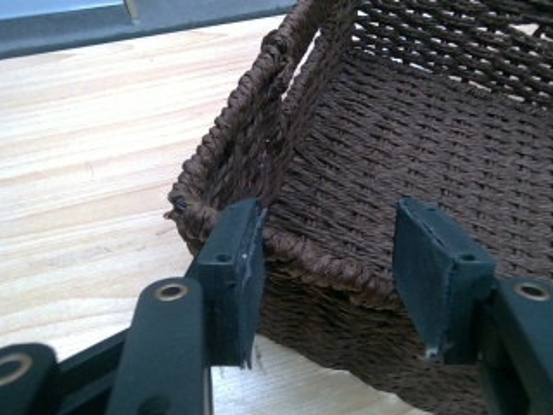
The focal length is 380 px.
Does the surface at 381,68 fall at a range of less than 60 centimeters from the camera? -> Yes.
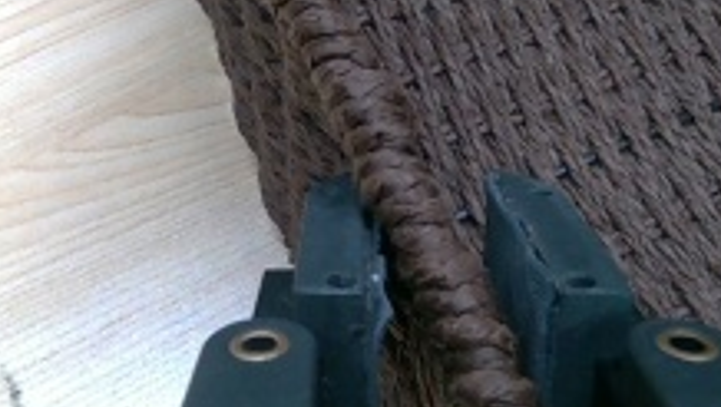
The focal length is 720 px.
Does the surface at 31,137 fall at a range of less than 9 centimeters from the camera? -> No.
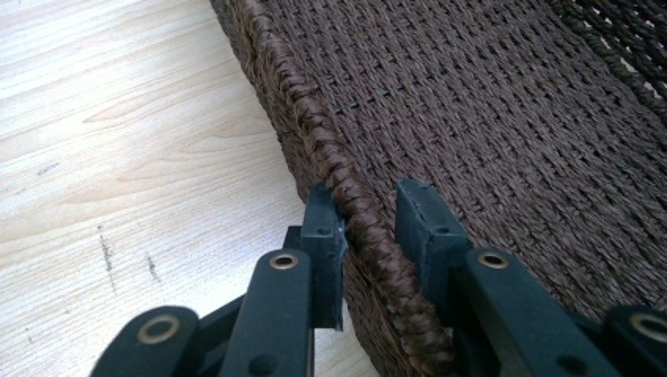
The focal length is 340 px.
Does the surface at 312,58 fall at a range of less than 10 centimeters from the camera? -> No.
